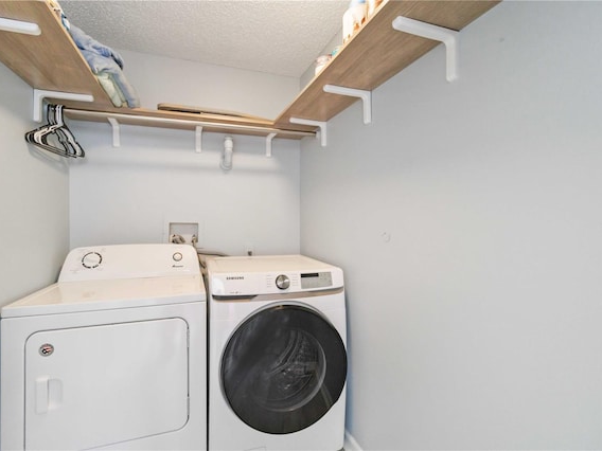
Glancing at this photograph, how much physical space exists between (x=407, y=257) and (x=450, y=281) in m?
0.22

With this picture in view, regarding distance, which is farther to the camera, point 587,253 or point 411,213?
point 411,213

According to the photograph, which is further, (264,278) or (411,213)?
(264,278)

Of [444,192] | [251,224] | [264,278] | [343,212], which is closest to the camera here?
[444,192]

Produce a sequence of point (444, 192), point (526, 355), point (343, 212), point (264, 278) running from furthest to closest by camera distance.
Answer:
point (343, 212) > point (264, 278) > point (444, 192) > point (526, 355)

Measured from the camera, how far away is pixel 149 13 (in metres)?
1.57

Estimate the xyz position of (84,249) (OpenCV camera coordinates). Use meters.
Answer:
(-1.22, 0.13, 1.63)

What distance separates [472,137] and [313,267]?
0.97m

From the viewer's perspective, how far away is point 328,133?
186 cm

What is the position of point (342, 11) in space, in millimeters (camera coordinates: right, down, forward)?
(229, -1170, 1577)

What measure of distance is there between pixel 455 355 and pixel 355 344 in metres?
0.64

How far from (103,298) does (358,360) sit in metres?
1.23

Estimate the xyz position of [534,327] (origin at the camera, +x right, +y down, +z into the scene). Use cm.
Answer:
(60, 26, 74)

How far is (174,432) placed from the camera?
127 cm

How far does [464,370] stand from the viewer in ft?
3.06

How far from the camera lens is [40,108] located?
141 centimetres

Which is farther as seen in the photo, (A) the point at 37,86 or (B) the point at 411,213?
(A) the point at 37,86

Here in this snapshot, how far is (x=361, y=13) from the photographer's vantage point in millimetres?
1118

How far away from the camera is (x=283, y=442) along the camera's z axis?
4.61 ft

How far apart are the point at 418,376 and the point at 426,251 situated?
492 mm

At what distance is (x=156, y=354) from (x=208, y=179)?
1.24 m

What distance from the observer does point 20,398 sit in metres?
1.08

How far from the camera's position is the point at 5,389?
41.9 inches
